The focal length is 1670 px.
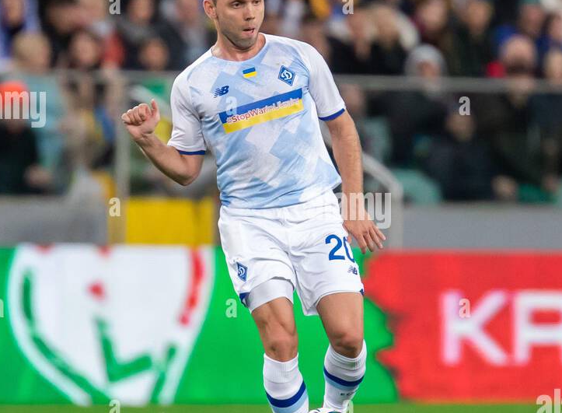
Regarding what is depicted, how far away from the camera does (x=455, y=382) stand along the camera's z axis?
13.8 m

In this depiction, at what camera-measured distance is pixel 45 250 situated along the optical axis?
13561 mm

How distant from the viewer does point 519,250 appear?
14.5 meters

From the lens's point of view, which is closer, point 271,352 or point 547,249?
point 271,352

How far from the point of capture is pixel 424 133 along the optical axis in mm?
14316

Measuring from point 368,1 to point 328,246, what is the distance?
8638 mm

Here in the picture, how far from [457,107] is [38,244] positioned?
12.3ft

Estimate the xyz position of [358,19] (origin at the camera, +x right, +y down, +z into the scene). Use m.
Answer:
(0.72, -1.73, 15.53)

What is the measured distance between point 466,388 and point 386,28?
12.1 ft

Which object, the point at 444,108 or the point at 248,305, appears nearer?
the point at 248,305

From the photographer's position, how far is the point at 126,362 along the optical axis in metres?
13.5

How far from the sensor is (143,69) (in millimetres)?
14874

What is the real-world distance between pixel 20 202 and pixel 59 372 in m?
1.49

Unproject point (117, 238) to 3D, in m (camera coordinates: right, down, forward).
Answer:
(-1.36, 0.27, 14.02)

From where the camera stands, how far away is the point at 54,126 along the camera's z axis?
536 inches

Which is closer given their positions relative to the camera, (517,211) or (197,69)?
(197,69)

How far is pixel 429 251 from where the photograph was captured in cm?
1403

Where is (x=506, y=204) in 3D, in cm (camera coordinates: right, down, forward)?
(199, -1, 1467)

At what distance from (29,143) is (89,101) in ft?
1.94

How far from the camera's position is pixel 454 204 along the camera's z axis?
47.9 ft

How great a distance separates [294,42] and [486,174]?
21.8 ft
